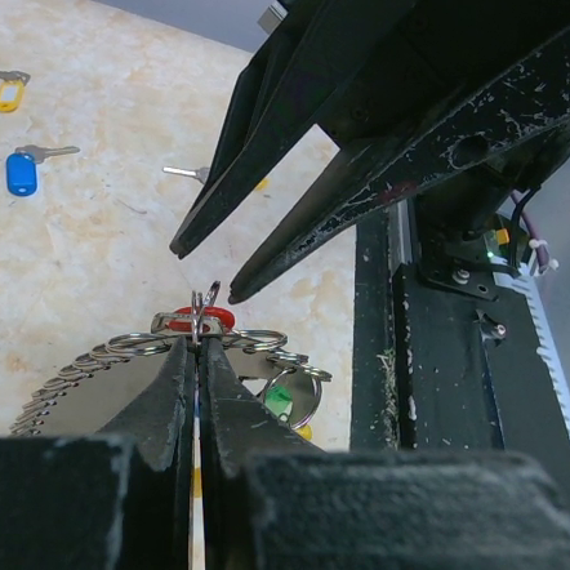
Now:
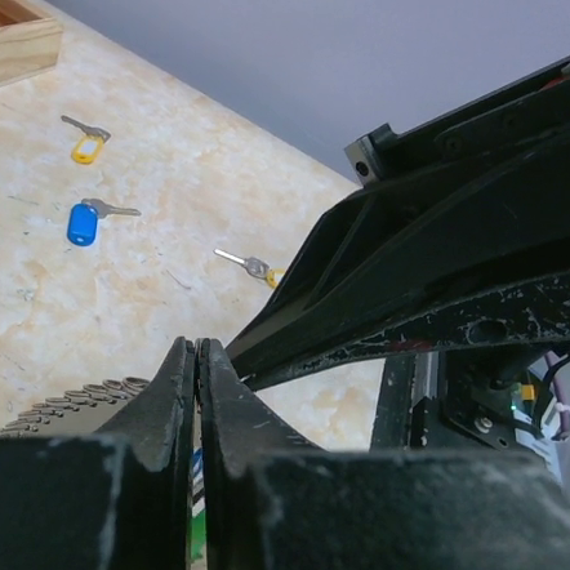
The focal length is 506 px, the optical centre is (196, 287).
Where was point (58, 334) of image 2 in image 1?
[21, 288]
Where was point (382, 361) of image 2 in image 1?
[354, 239]
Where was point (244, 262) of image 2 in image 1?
[195, 173]
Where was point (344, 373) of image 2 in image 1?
[318, 258]
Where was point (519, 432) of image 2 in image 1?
[496, 275]
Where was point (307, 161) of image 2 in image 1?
[243, 56]
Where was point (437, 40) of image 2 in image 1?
out of view
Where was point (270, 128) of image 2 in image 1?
[199, 30]
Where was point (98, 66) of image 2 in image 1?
[0, 4]
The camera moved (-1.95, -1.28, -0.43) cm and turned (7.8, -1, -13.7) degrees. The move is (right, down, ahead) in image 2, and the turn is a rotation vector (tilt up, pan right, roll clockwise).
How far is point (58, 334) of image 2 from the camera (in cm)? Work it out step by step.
Match in image 1: (21, 288)
Lens distortion: small
Without the rotation = (21, 288) rotated by (-7.8, 1, 13.7) degrees = (27, 316)
Parallax in x = 27 - 58 = -31 px
Pixels from centre = 27 - 196 = -169 px
Depth = (focal length * move right - pixels from centre * move ahead) / parallax = (506 * (-1.95) - (-169) * (-0.43)) / (-31) = (-986.7 - 72.67) / (-31) = -1059.37 / (-31) = 34.2 cm
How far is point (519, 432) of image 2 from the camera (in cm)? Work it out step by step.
Match in image 1: (496, 275)
Lens distortion: small
Without the rotation = (496, 275) rotated by (-7.8, 1, 13.7) degrees = (499, 418)
Parallax in x = 499 - 519 = -20 px
Pixels from centre = 499 - 196 = 303 px
Depth = (focal length * move right - pixels from centre * move ahead) / parallax = (506 * (-1.95) - 303 * (-0.43)) / (-20) = (-986.7 - (-130.29)) / (-20) = -856.41 / (-20) = 42.8 cm
